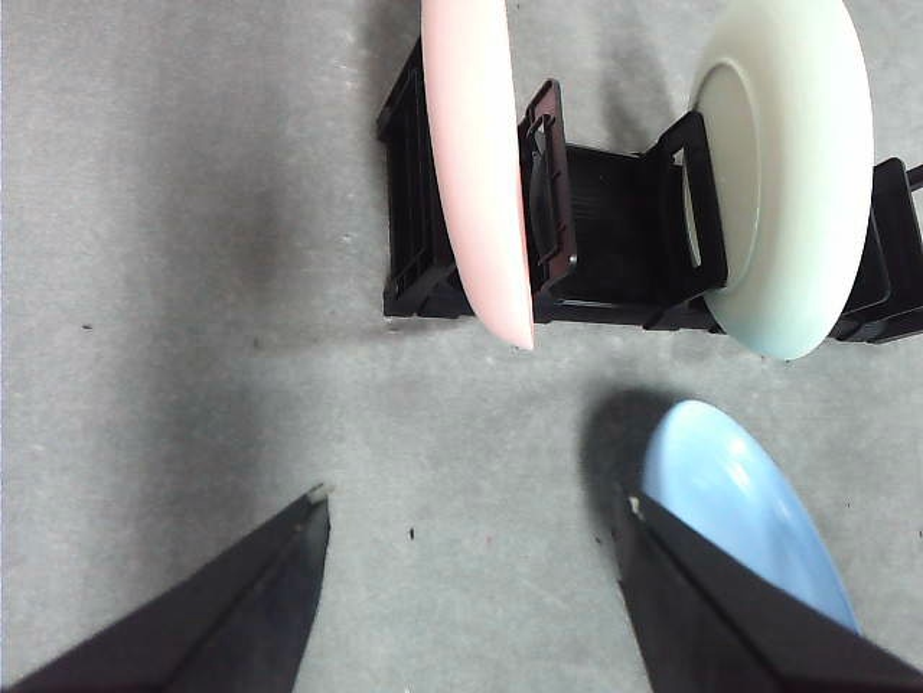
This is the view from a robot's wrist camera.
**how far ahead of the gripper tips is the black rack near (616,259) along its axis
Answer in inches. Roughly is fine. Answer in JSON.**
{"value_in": 12}

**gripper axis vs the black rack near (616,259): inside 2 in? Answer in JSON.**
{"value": false}

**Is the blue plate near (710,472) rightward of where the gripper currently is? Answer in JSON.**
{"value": true}

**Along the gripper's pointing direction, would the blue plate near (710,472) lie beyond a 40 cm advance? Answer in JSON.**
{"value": false}

